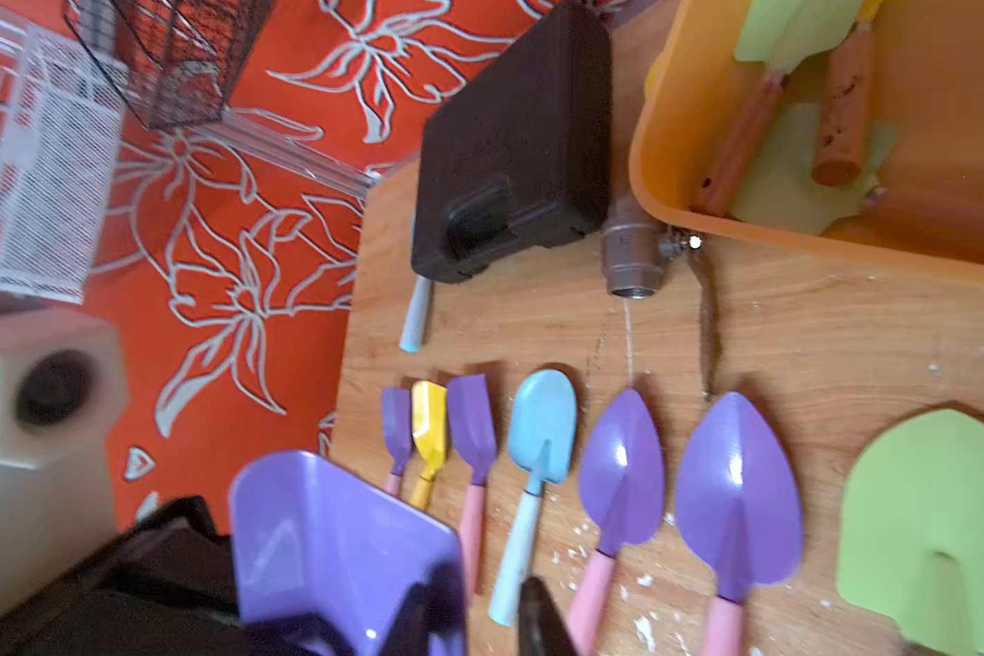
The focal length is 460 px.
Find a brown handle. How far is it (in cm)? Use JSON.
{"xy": [843, 132], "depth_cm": 24.5}
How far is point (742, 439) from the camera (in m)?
0.28
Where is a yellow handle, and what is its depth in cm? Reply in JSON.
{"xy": [425, 491], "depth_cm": 52.2}
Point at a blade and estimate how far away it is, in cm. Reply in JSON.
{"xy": [737, 493], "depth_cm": 27.8}
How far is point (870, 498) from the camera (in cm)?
23.2
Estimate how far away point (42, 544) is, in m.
0.14
